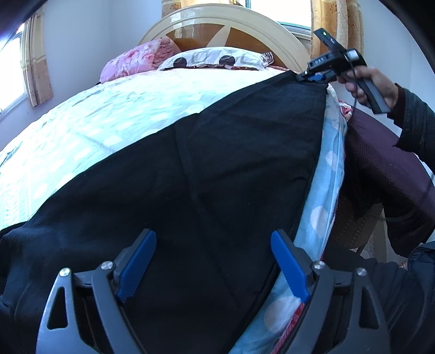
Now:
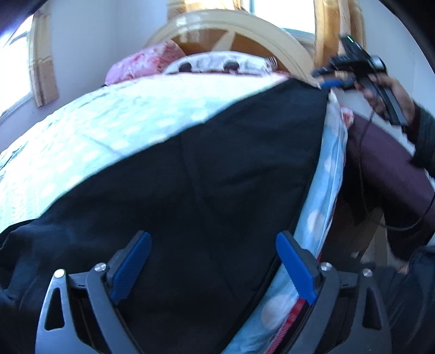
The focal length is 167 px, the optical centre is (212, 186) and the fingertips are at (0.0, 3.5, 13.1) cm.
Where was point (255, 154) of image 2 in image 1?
[254, 146]
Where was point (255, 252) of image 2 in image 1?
[256, 253]
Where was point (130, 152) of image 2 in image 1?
[123, 147]
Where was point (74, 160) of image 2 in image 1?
[66, 158]
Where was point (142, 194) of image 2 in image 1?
[134, 191]
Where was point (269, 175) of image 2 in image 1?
[270, 168]
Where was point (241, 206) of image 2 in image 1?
[240, 202]
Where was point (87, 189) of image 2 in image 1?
[79, 188]
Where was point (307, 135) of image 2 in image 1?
[307, 128]
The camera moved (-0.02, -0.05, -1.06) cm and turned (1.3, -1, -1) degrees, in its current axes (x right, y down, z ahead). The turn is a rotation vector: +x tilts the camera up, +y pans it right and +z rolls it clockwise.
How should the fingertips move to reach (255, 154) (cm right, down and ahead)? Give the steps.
Match in image 1: (254, 146)
Lens distortion: small
Corrected for the turn = (254, 146) rotated by (-1.3, 1, 1) degrees = (258, 151)
Parallax in x = 258 − 255 = 3 px, too small to triangulate
Estimated depth ≈ 17.8 cm
Right of the camera ≈ 4.8 cm
Down from the camera ≈ -3.5 cm
Offset = (right, down, depth) − fingertips = (4.8, -3.5, 17.8) − (0.0, 3.5, 13.1) = (4.8, -7.0, 4.7) cm
Between the fingers? no
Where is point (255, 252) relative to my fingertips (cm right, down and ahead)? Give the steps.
Match in image 1: (256, 253)
Lens distortion: small
Corrected for the turn = (256, 253) rotated by (-1.3, 1, 1) degrees = (258, 259)
Parallax in y = 259 − 252 = 7 px, too small to triangulate
Estimated depth ≈ 11.4 cm
Right of the camera ≈ 3.2 cm
Down from the camera ≈ 4.9 cm
Offset = (right, down, depth) − fingertips = (3.2, 4.9, 11.4) − (0.0, 3.5, 13.1) = (3.2, 1.4, -1.7) cm
Between the fingers? maybe
